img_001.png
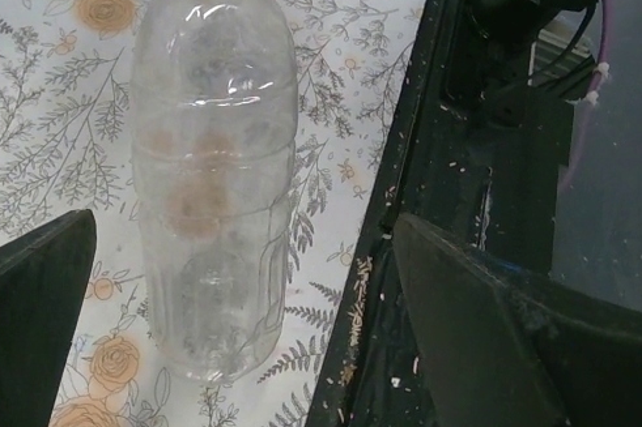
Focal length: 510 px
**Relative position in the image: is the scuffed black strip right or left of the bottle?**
right

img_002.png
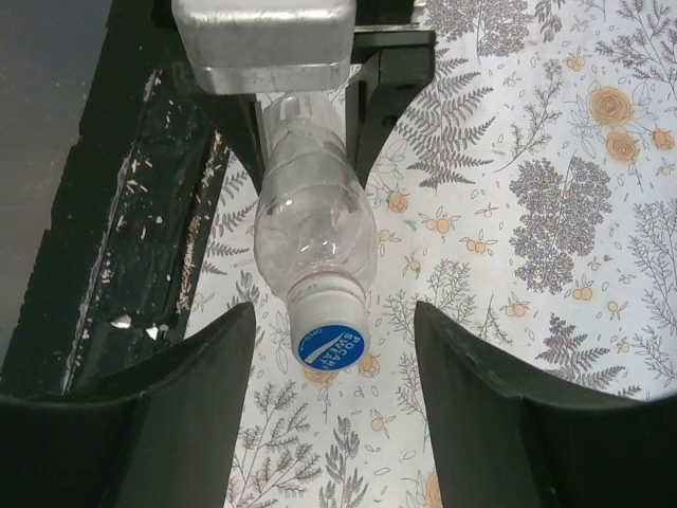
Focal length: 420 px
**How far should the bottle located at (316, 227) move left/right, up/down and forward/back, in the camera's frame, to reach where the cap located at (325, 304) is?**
right by 5 mm, down by 30 mm and back by 25 mm

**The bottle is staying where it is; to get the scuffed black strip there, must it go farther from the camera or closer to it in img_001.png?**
closer

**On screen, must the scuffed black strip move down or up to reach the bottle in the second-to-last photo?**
up

